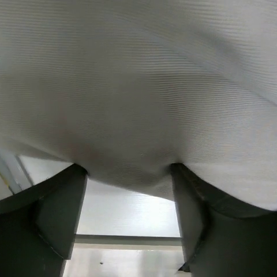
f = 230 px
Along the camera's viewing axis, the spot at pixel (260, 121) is 4 inches out.
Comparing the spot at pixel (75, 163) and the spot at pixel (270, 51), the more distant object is the spot at pixel (75, 163).
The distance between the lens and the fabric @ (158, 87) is 4 inches.
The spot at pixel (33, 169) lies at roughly 6 inches from the camera.
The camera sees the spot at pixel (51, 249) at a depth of 4 inches.
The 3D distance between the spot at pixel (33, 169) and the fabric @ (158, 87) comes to 4 inches.
